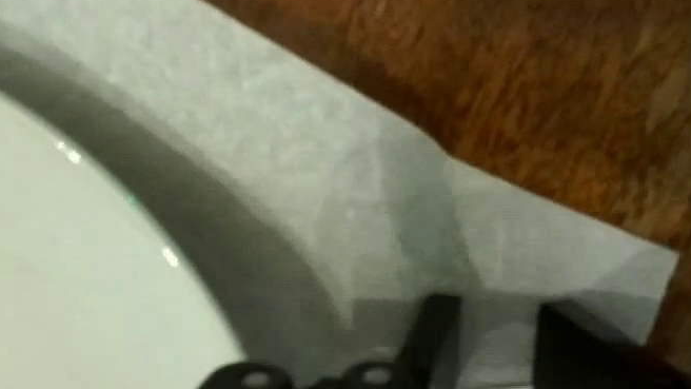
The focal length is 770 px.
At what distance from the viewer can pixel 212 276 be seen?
0.169 m

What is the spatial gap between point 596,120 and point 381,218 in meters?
0.049

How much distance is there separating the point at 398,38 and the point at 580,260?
6.1 centimetres

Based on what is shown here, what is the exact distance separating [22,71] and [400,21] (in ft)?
0.262

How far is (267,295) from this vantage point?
0.168 metres

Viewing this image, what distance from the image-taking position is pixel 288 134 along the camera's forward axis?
0.540ft

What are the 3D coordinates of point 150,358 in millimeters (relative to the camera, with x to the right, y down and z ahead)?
(-40, 34, 156)

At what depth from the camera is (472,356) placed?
0.167m

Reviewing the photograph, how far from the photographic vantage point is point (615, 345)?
0.146m

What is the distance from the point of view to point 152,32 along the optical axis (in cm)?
16.4

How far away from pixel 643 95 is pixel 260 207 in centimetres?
8.3

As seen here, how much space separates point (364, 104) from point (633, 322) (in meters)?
0.069

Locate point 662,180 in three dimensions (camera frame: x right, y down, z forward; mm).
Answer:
(67, -3, 162)

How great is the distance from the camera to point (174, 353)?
0.152m

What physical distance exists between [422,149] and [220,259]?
0.163ft

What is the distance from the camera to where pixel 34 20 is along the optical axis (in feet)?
0.541

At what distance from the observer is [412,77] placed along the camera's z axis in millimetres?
163

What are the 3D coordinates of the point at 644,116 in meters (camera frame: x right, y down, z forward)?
(0.062, -0.016, 0.161)
